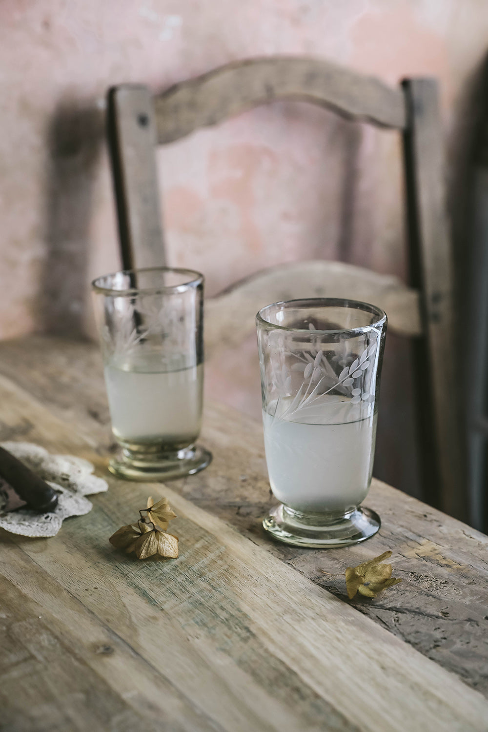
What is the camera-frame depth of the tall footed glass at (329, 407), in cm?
51.4
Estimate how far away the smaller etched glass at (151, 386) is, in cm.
64.2
